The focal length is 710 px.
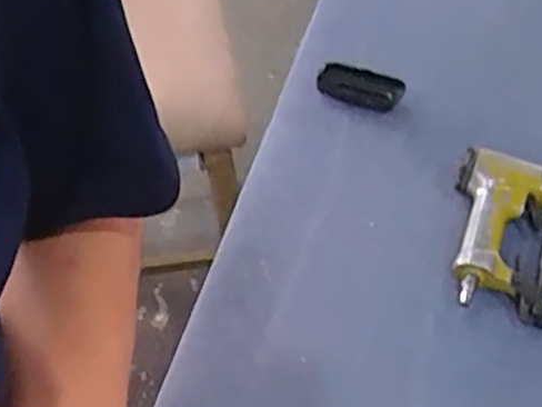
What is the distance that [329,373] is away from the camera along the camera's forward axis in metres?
0.650

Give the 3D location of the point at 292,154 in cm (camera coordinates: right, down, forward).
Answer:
(2.6, -5.8, 84.7)

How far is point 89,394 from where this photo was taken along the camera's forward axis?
28.1cm

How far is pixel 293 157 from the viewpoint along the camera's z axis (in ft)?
2.764

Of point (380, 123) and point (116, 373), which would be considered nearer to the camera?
point (116, 373)

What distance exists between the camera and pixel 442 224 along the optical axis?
2.505 feet

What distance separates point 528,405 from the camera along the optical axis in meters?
0.635

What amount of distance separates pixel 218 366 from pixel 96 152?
37.9 centimetres

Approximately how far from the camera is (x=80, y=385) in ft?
0.922

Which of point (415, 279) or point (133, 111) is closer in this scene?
point (133, 111)

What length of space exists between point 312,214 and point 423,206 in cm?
12.2

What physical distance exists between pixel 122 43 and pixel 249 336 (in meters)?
0.430

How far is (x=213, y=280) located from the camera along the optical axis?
2.403 ft

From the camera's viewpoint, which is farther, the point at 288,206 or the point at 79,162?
the point at 288,206

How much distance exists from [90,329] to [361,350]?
1.319 feet

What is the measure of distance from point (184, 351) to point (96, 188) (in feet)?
1.230

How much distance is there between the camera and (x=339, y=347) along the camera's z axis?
26.36 inches

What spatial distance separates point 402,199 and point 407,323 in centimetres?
15.9

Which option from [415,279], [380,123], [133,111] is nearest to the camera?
[133,111]

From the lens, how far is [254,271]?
0.737m

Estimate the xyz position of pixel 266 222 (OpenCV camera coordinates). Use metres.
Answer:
(-0.005, 0.022, 0.777)

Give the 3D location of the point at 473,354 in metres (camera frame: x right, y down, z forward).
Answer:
(0.195, 0.145, 0.670)

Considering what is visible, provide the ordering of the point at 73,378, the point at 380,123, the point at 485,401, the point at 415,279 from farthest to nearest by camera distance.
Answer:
the point at 380,123 → the point at 415,279 → the point at 485,401 → the point at 73,378
